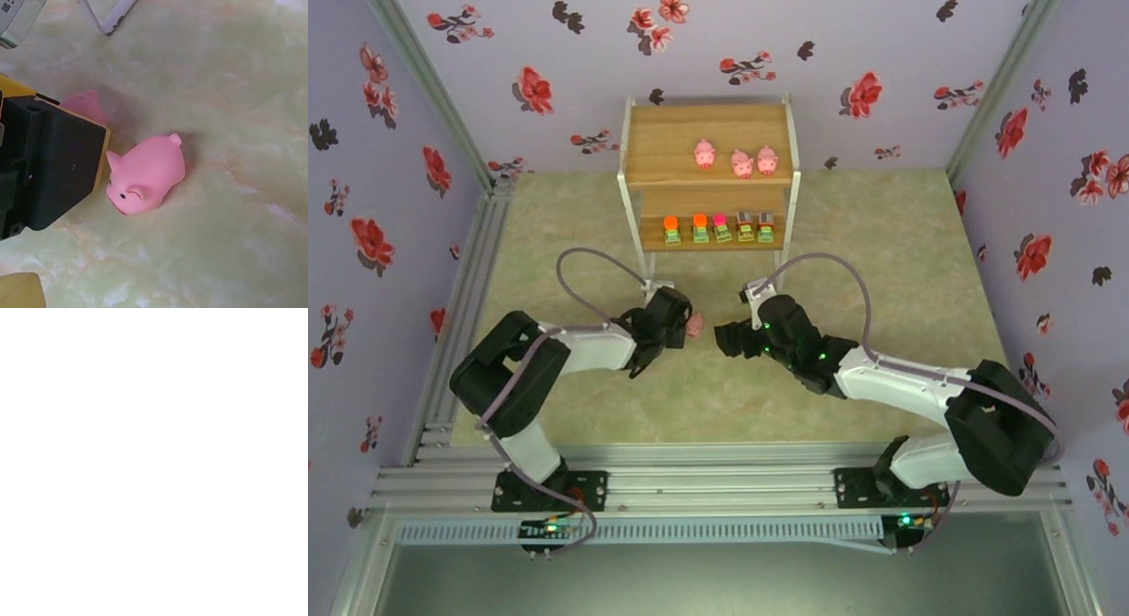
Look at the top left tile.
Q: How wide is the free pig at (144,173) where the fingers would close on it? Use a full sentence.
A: The estimated width of the free pig at (144,173) is 4.0 centimetres.
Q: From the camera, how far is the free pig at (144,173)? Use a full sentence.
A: The distance between the lens and the free pig at (144,173) is 21.4 centimetres.
